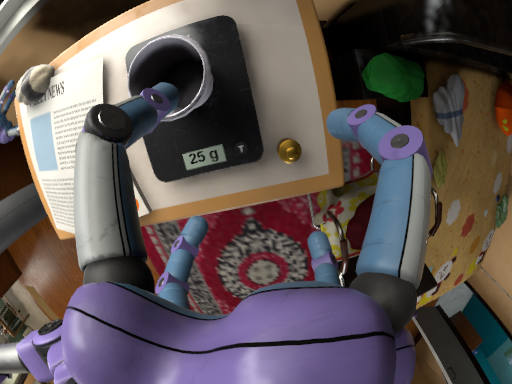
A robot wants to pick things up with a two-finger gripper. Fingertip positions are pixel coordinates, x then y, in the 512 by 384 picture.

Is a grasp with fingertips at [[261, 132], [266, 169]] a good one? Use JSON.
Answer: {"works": false, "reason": "misses"}

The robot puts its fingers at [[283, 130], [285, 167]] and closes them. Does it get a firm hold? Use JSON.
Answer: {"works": true}

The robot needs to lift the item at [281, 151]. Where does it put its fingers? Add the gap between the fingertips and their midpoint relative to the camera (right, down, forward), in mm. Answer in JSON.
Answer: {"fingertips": [[274, 162], [301, 136]], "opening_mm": 55, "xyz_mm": [46, -61, 302]}

